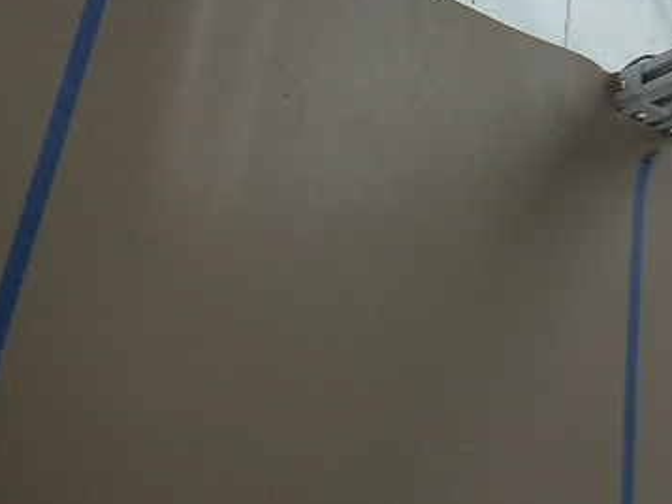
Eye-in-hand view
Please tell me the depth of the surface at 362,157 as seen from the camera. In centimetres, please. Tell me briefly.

53.9 cm.

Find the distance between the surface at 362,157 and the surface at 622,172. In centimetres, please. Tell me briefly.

About 23.1 cm.

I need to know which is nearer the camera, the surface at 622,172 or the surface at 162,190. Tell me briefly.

Should be the surface at 162,190.

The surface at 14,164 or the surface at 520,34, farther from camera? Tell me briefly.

The surface at 520,34 is the more distant one.

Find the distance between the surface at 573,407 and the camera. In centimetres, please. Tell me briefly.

Approximately 59.3 cm.

